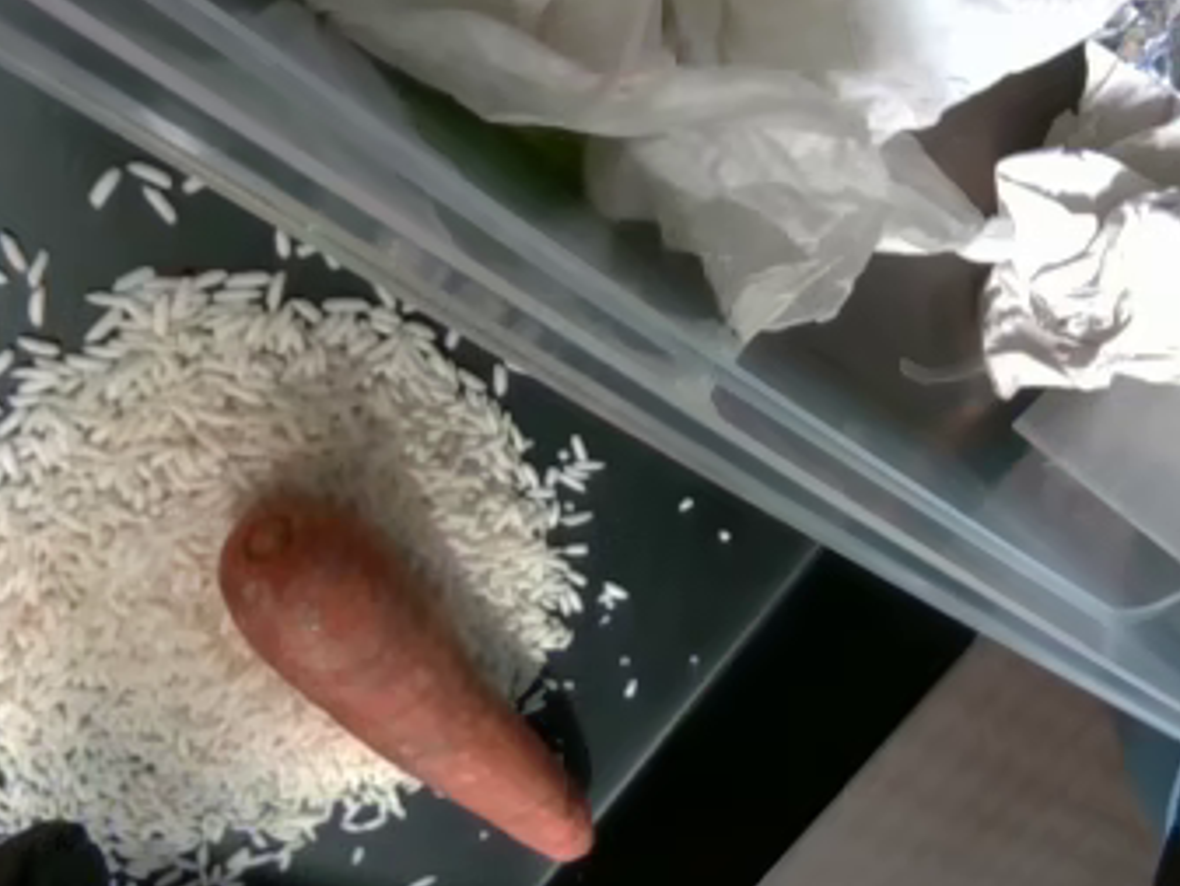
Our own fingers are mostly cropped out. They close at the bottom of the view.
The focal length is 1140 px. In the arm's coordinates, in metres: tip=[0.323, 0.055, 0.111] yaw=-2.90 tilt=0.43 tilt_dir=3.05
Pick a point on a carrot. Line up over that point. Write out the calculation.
Carrot: at (404, 677)
Spot straight below the gripper: (336, 309)
Error right in the picture ~ -0.002 m
Error up in the picture ~ -0.055 m
Picture right, in the arm's axes = (cos(yaw), sin(yaw)) = (cos(-2.90), sin(-2.90)) = (-0.971, -0.239)
Picture up, in the arm's axes = (-sin(yaw), cos(yaw)) = (0.239, -0.971)
Move = error right * picture right + error up * picture up = -0.002 * (-0.971, -0.239) + (-0.055) * (0.239, -0.971) = (-0.011, 0.054) m
Target = tip + move = (0.323, 0.055) + (-0.011, 0.054) = (0.312, 0.109) m
Distance to move = sqrt((-0.011)**2 + 0.054**2) = 0.055 m
Lined up before moving (within 0.02 m)? 0.055 >= 0.02, so no
